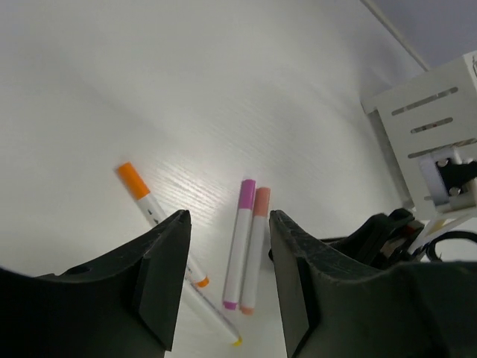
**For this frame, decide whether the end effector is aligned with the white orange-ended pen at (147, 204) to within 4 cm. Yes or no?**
No.

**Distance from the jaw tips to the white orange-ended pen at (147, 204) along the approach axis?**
About 5.5 cm.

